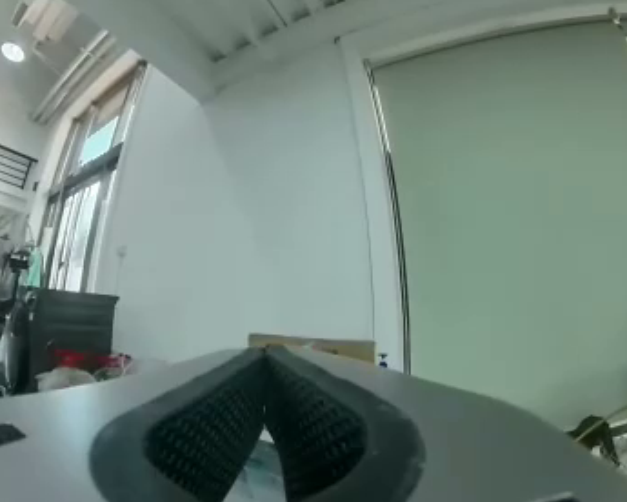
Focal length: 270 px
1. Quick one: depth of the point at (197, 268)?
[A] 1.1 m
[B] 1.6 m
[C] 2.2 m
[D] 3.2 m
[B] 1.6 m
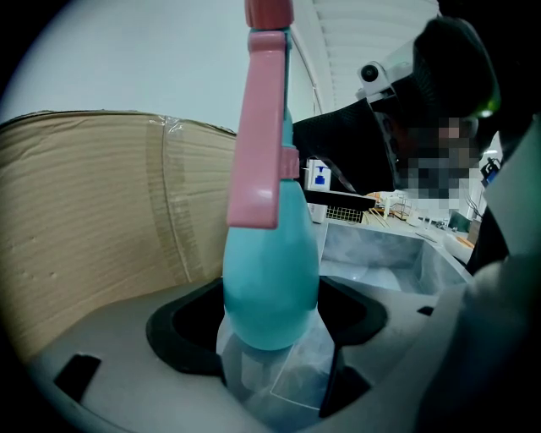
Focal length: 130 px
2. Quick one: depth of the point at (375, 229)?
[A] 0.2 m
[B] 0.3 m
[B] 0.3 m
